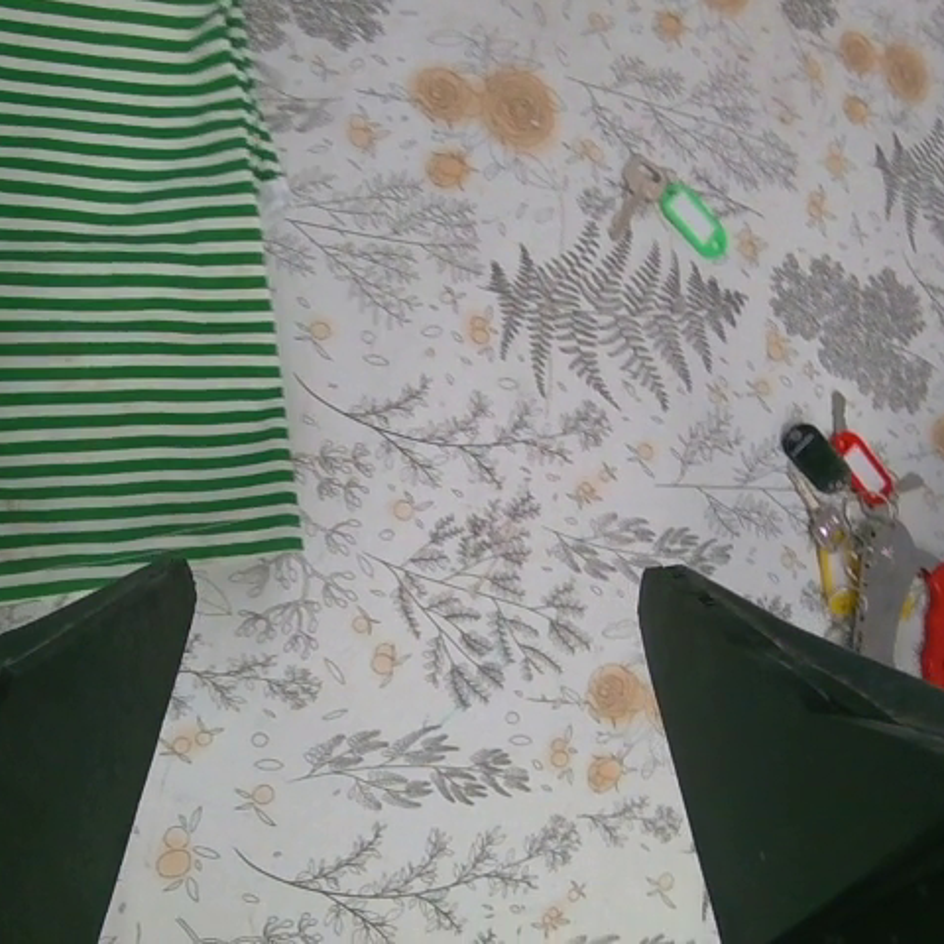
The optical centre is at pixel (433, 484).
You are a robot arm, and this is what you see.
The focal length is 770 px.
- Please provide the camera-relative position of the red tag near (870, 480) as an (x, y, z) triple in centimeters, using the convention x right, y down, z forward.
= (25.8, -0.1, 44.5)
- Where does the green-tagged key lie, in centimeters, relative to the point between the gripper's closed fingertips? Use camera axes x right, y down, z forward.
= (14.2, -17.1, 26.9)
